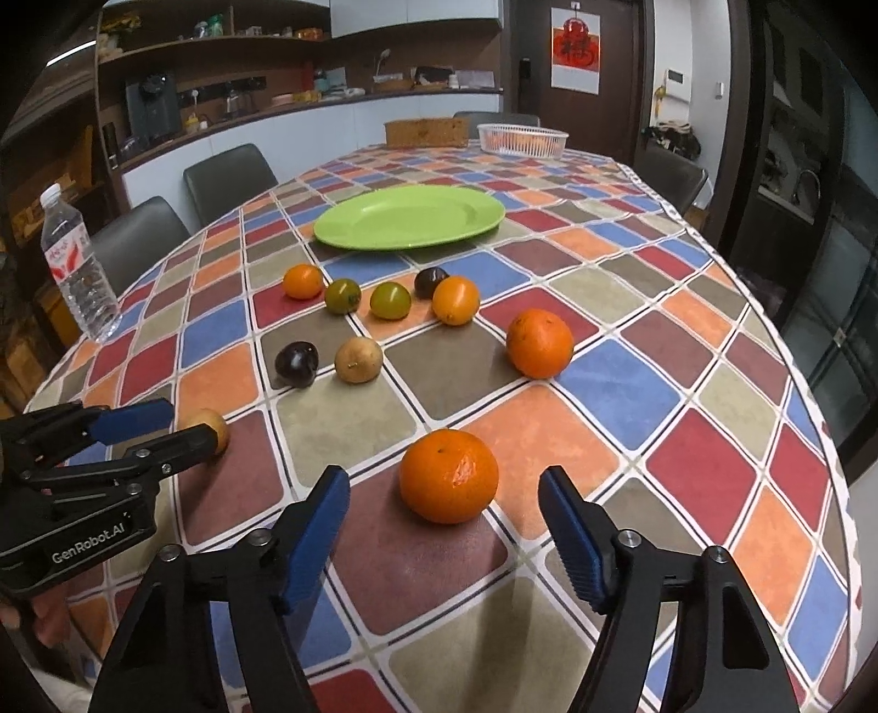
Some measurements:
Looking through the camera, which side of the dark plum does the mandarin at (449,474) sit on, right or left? right
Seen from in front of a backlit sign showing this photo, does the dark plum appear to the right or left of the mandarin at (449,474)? left
